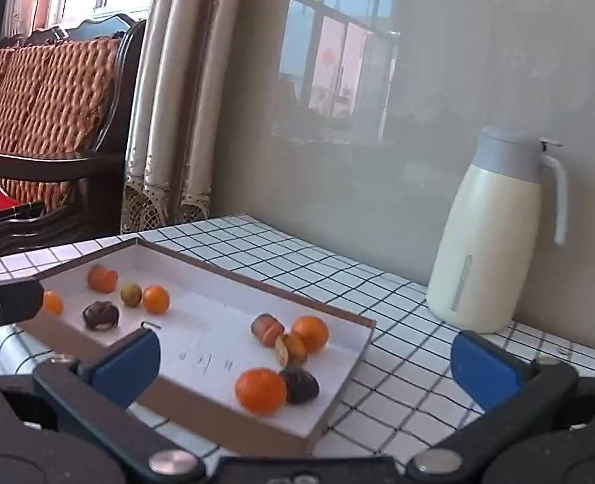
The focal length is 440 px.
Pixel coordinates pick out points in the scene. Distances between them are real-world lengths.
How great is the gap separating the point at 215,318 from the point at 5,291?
368mm

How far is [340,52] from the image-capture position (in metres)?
0.774

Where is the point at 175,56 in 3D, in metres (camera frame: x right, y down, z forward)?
(-0.246, -0.370, 0.827)

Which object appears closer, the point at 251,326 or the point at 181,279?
the point at 251,326

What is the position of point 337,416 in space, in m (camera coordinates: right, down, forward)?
(0.036, 0.159, 0.389)

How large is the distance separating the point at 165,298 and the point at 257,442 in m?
0.235

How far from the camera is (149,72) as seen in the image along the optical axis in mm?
856

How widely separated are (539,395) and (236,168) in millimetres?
920

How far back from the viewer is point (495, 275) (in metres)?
0.553

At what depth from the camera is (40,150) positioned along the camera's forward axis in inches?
43.51

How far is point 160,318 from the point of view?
0.488m

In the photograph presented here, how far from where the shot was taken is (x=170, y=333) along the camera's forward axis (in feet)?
1.525

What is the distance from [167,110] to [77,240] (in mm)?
383

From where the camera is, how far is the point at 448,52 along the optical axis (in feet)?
2.156

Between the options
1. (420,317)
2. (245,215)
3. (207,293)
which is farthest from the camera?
(245,215)

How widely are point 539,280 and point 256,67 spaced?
2.237ft

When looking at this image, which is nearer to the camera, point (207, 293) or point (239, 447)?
point (239, 447)

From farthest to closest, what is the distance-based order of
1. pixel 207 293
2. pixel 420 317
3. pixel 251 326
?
pixel 420 317 → pixel 207 293 → pixel 251 326

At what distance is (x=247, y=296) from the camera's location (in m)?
0.532

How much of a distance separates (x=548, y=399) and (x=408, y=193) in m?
0.690

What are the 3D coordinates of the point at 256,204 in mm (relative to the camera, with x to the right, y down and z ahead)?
(-87, -78, 937)

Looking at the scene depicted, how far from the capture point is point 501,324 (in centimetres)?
58.1

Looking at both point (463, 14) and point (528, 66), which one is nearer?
point (528, 66)
